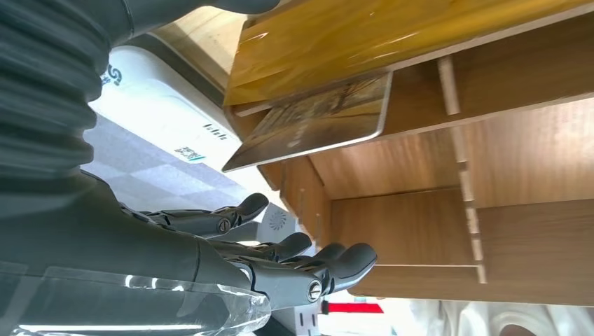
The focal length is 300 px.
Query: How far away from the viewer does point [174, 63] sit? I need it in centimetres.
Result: about 20.4cm
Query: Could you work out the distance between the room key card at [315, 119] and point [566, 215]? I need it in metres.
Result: about 0.194m
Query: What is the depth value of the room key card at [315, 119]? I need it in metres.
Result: about 0.107m
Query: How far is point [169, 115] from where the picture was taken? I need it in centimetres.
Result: about 23.3cm
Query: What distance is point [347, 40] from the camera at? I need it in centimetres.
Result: about 13.2cm
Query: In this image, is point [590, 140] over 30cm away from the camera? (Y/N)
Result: N
